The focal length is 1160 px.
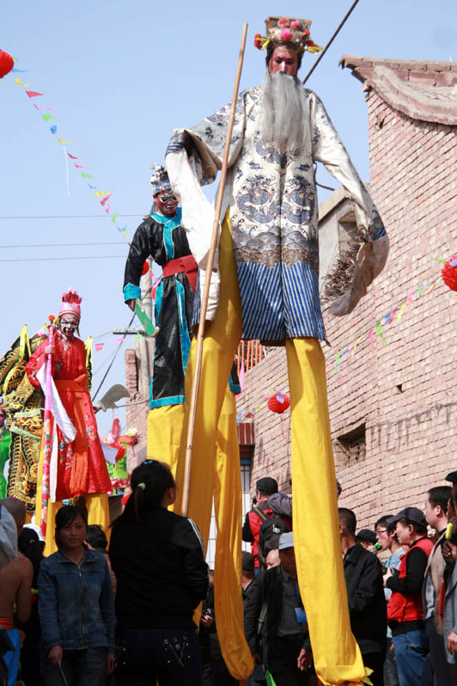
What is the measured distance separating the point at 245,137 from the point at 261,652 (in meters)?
3.97

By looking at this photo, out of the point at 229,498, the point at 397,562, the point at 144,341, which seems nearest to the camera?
the point at 229,498

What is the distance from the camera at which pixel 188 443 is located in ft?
17.5

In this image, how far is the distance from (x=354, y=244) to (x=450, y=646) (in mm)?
9158

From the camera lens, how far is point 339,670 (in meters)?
5.25

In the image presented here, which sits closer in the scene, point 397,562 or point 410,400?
point 397,562

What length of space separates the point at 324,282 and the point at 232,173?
9.26m

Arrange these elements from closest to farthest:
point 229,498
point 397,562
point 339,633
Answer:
point 339,633, point 229,498, point 397,562

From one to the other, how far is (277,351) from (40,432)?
21.8 ft

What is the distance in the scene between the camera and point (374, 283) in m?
12.4

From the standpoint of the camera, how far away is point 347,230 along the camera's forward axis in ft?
48.9

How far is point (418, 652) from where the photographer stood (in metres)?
7.31

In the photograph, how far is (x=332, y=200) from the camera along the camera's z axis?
14803mm

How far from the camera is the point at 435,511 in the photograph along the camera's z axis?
6886mm

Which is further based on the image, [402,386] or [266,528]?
[402,386]

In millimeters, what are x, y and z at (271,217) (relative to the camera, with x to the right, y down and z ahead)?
(210, -622, 5716)

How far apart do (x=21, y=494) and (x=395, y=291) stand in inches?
173

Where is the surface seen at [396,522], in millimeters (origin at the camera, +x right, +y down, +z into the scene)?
(1103, 1177, 7562)

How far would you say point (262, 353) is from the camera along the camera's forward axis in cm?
1813

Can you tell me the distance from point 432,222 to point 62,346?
161 inches

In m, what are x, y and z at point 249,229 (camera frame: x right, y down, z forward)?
(0.10, -0.56, 5.70)

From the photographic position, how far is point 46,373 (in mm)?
8932

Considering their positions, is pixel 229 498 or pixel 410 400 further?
pixel 410 400
